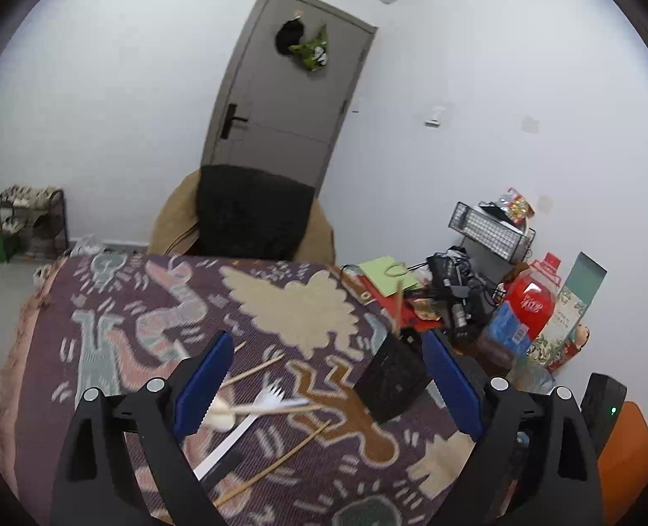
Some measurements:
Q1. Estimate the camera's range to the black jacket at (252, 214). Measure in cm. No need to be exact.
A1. That's 61 cm.

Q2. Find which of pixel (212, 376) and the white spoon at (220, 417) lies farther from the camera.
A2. The white spoon at (220, 417), by depth.

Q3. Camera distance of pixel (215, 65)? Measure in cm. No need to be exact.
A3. Approximately 111 cm.

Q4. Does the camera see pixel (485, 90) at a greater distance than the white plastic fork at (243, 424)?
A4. Yes.

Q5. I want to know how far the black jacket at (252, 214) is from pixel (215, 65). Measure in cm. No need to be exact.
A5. Close to 127 cm.

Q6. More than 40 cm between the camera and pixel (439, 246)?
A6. Yes.

